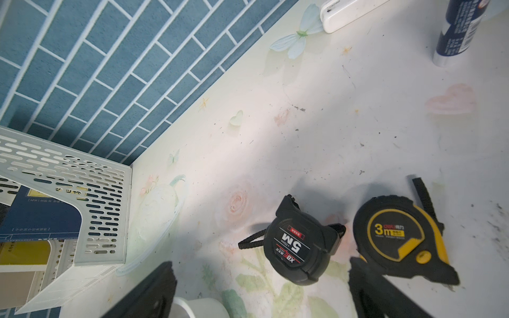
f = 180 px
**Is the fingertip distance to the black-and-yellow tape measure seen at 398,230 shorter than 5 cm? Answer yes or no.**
no

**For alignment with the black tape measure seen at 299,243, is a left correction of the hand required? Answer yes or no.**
no

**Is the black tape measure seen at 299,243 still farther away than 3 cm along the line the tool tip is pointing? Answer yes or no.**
yes

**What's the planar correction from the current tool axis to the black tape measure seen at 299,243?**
right 4.1 cm, down 5.8 cm

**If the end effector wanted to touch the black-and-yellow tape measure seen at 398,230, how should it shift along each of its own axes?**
right 11.7 cm, down 2.4 cm, forward 4.9 cm

